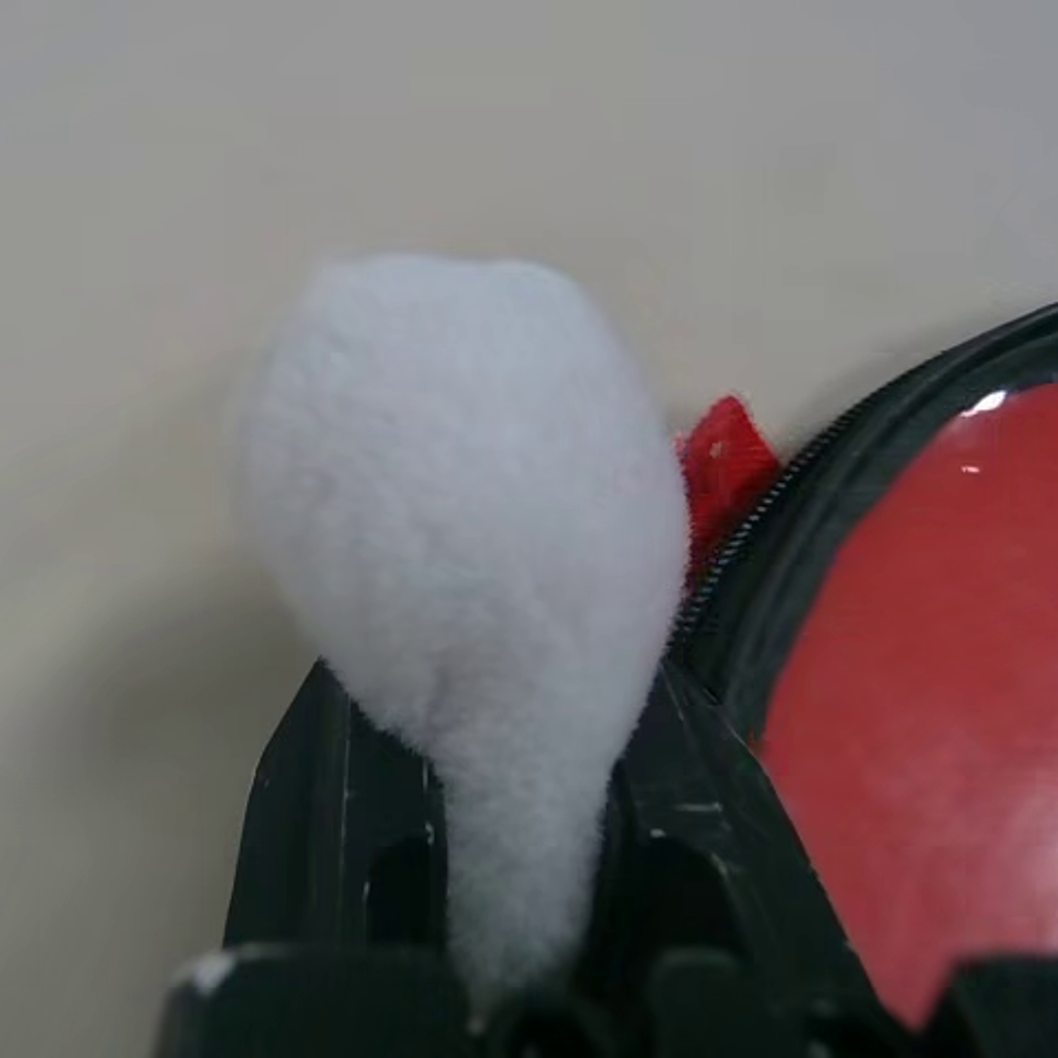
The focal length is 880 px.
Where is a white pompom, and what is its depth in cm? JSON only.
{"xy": [457, 574], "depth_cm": 6.0}
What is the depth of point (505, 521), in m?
0.060
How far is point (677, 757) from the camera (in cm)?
6.6
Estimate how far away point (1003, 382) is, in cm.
12.7
